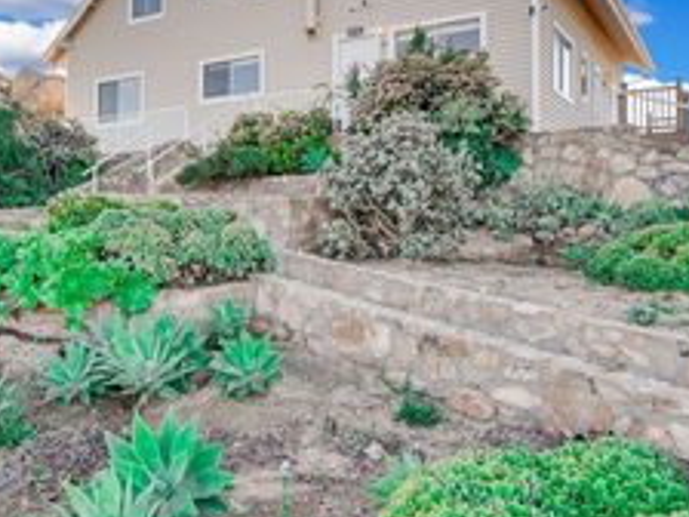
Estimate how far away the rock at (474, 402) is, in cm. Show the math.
Opposite edges: (445, 399), (495, 408)
Real size ≈ 28.9 cm
Size in the image = √((495 - 445)² + (408 - 399)²) = 51 px
Focal length ≈ 820 px
Depth = focal length · real size / size in the image = 820 · 28.9 / 51 = 464.7 cm
